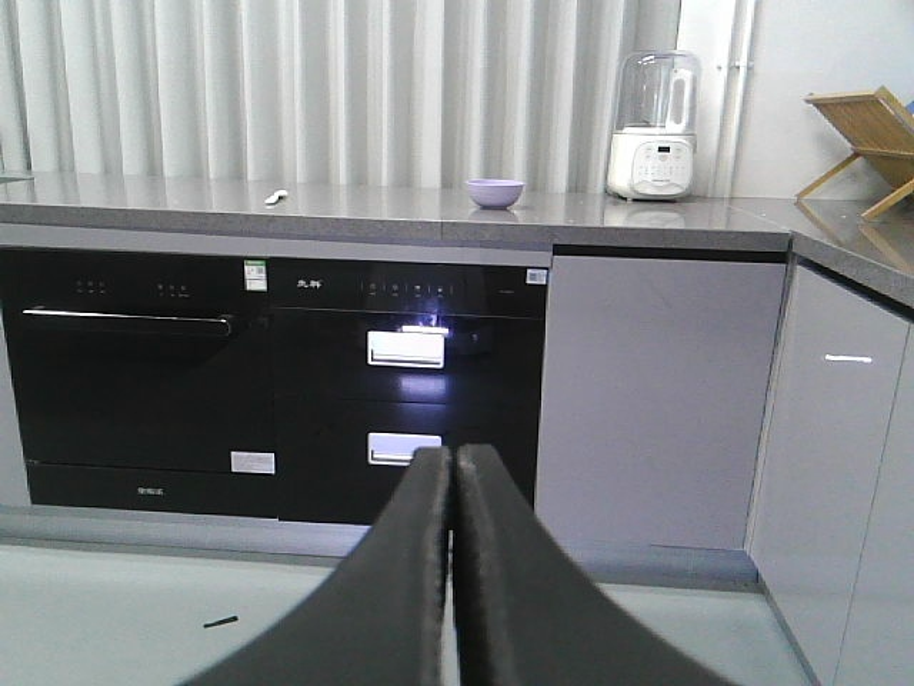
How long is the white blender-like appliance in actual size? 36 centimeters.
